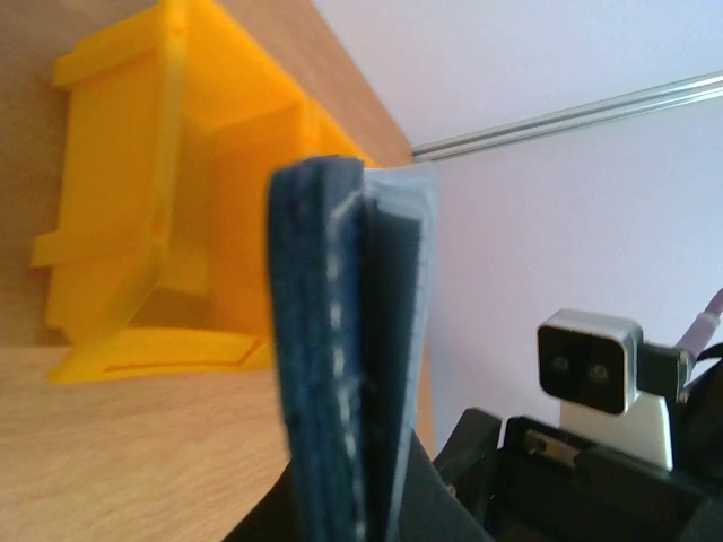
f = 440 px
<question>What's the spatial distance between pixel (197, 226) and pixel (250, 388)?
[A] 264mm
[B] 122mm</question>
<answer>[B]</answer>
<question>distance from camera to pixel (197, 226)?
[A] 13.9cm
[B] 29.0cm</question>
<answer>[B]</answer>
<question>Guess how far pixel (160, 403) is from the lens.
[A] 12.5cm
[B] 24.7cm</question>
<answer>[B]</answer>
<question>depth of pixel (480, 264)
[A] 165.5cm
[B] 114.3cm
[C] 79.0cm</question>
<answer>[C]</answer>
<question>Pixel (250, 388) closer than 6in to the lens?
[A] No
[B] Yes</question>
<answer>[A]</answer>
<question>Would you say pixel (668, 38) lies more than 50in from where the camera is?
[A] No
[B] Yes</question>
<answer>[A]</answer>
